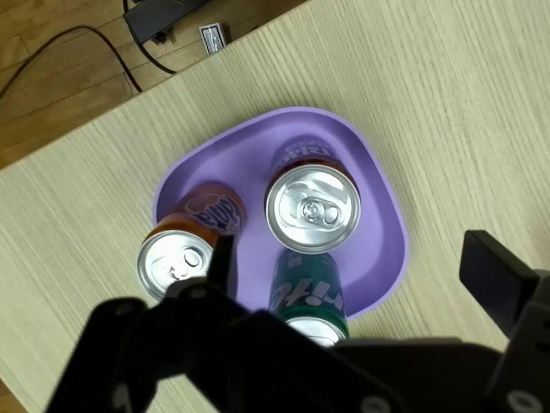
Going straight from the spot at 38,101 to the purple tray at 372,246 covers 1.056 m.
The estimated distance from the spot at 375,249 to the spot at 58,94 is 1.019 m.
Taking the purple tray at 372,246 as the reference, the spot at 58,94 is farther away by 0.715 m.
The spot at 325,222 has a depth from the camera of 0.243 m.
